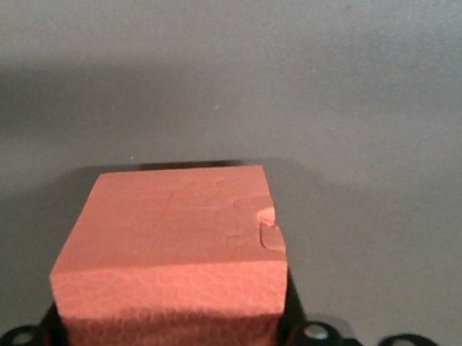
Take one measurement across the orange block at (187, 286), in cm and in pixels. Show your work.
Actual span: about 5.7 cm
Endpoints: (52, 286), (285, 286)
Span in the image = 285 - 52 = 233 px
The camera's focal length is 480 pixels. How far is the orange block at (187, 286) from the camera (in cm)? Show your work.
Distance from the camera = focal length * actual span / span in the image = 480 * 5.7 / 233 = 11.7 cm
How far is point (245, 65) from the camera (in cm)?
18.5
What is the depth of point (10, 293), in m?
0.20
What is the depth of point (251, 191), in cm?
15.4
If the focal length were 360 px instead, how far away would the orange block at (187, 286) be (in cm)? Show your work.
Distance from the camera = focal length * actual span / span in the image = 360 * 5.7 / 233 = 8.8 cm
